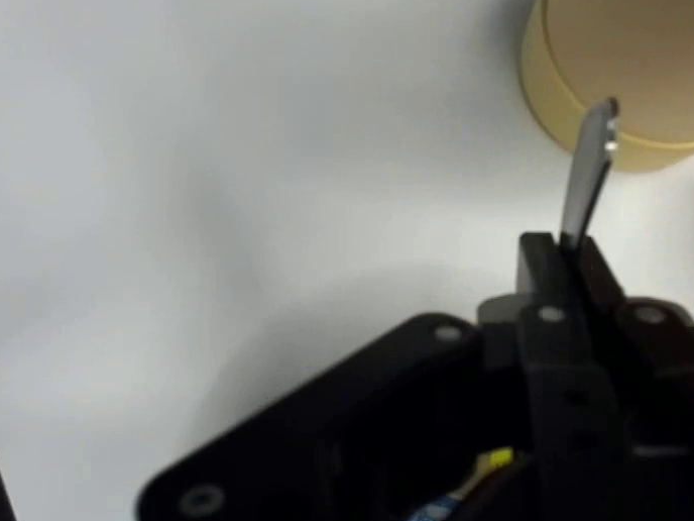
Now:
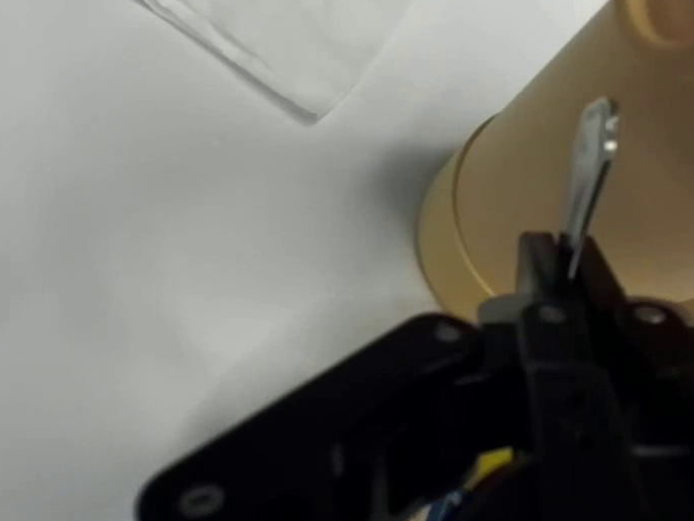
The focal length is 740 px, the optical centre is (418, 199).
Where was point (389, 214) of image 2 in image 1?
[477, 55]
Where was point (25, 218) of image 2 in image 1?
[144, 115]
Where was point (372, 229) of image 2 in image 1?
[462, 73]
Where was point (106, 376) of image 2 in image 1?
[239, 243]
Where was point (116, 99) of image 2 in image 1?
out of view
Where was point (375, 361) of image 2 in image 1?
on the gripper
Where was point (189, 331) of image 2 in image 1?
[303, 195]
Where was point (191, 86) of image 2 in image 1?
out of view
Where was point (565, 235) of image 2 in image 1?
on the gripper
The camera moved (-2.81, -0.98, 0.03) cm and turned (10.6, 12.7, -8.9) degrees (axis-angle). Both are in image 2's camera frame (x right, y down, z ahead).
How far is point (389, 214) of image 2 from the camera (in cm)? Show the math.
Same point in image 1: (477, 55)
Lens distortion: small
Without the rotation = (477, 55) rotated by (-10.6, -12.7, 8.9) degrees = (324, 191)
Disparity in x = 324 − 389 = -65 px
Pixels from centre = 324 − 418 = -94 px
Depth = (focal length × move right − pixels from centre × move ahead) ÷ disparity = (740 × (-2.81) − (-94) × 0.03) ÷ (-65) = (-2079.4 − (-2.82)) ÷ (-65) = -2076.58 ÷ (-65) = 31.9 cm
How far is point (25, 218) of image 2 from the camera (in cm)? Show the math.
Same point in image 1: (144, 115)
Lens distortion: small
Without the rotation = (144, 115) rotated by (-10.6, -12.7, 8.9) degrees = (-51, 191)
Disparity in x = -51 − 25 = -76 px
Pixels from centre = -51 − 418 = -469 px
Depth = (focal length × move right − pixels from centre × move ahead) ÷ disparity = (740 × (-2.81) − (-469) × 0.03) ÷ (-76) = (-2079.4 − (-14.07)) ÷ (-76) = -2065.33 ÷ (-76) = 27.2 cm
